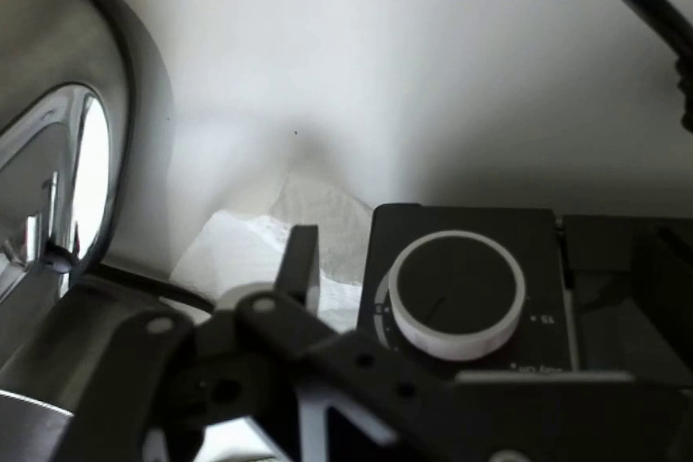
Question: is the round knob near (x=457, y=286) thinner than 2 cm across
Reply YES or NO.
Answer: NO

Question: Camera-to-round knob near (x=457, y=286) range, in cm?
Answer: 18.6 cm

